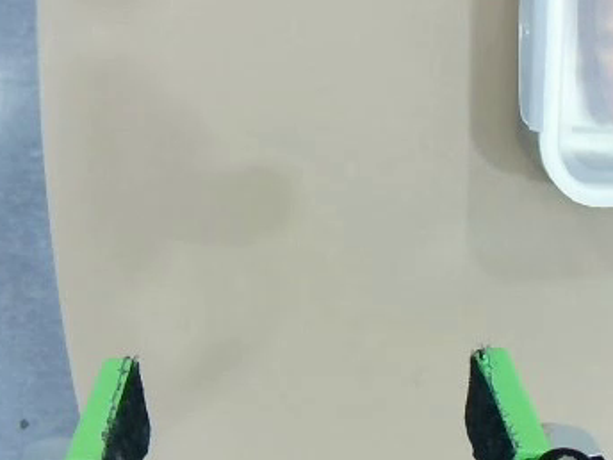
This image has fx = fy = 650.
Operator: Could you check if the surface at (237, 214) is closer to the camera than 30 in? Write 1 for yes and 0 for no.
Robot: 1
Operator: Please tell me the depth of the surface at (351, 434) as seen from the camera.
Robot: about 38.1 cm
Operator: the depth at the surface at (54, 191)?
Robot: about 32.7 cm
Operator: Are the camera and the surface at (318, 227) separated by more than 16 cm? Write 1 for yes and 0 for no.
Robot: 1
